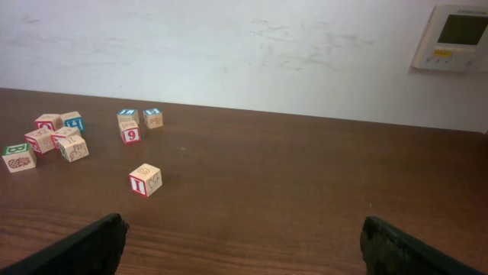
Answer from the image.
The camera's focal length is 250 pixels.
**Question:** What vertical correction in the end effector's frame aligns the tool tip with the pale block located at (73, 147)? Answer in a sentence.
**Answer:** The gripper's vertical error to the pale block located at (73, 147), expressed in its own frame, is 10.8 centimeters down.

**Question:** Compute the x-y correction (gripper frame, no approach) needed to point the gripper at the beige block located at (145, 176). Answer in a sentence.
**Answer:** You'd move 13.1 centimeters to the left and 11.5 centimeters down.

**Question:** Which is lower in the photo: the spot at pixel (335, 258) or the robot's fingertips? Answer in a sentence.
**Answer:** The spot at pixel (335, 258) is lower in the photo.

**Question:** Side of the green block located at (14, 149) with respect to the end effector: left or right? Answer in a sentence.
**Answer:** The answer is left.

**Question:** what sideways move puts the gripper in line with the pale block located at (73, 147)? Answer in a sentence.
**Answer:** That's 27.1 centimeters to the left.

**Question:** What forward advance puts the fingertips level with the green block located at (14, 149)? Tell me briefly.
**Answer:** Around 25.2 centimeters forward.

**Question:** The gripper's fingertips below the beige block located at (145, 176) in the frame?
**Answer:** Yes.

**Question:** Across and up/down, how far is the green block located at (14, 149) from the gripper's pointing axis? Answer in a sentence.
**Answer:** Aligning the claw with the green block located at (14, 149) in the gripper's own frame takes 34.3 centimeters to the left and 9.8 centimeters down.

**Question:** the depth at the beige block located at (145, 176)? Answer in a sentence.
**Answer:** It's about 33.1 centimeters away.

